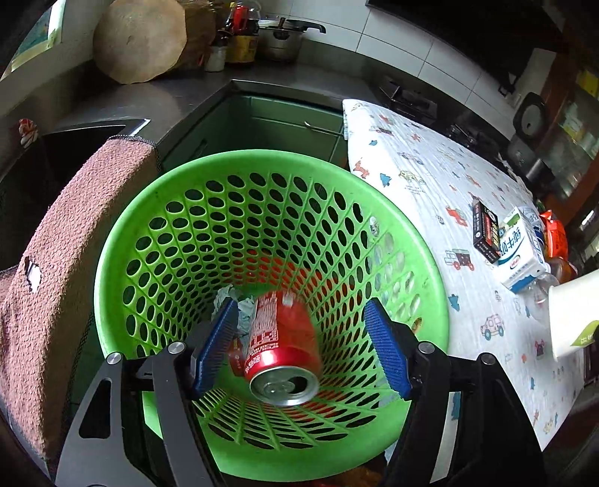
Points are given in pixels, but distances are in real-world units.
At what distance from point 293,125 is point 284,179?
0.420 metres

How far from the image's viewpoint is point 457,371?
6.0cm

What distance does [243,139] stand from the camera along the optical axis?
61.0 cm

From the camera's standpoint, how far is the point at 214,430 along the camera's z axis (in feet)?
0.318

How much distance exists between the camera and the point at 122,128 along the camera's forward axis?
0.840 feet

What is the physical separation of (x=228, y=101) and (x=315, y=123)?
243mm

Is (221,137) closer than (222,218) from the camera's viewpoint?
No

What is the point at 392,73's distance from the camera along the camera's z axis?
0.811 meters

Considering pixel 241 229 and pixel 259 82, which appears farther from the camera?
pixel 259 82

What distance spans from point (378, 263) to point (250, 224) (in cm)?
15.7

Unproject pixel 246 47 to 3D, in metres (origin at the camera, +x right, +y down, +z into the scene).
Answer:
(-0.171, -0.603, 0.510)

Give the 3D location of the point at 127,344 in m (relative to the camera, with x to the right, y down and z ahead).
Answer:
(-0.107, 0.063, 0.101)

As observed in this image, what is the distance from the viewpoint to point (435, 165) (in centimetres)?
35.8

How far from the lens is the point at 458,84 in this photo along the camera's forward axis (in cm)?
77.0

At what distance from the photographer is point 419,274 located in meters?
0.187

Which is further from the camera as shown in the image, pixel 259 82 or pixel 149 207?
pixel 259 82

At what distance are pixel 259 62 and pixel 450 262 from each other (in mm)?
857
